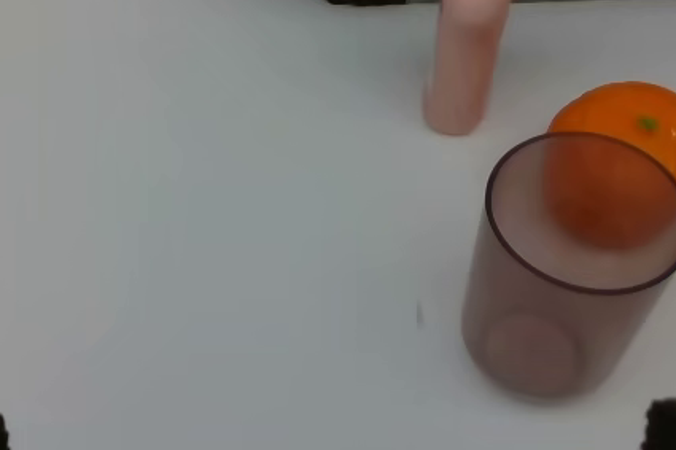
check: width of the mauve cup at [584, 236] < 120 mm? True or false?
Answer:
true
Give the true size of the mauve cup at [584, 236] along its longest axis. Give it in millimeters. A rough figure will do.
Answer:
105 mm
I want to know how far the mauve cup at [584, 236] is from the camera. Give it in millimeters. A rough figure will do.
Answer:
379 mm
